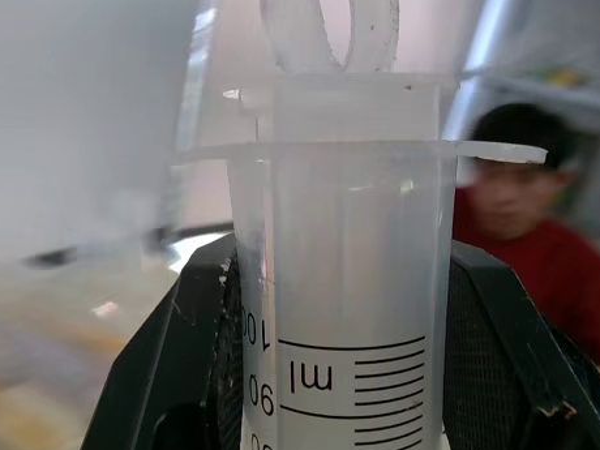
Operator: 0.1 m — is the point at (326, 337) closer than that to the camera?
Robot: Yes
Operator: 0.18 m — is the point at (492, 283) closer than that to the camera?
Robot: Yes
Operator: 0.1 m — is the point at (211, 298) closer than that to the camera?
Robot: Yes
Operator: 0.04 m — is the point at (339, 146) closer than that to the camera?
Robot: No
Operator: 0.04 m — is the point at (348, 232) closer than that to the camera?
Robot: No
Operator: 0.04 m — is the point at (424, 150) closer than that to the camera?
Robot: No
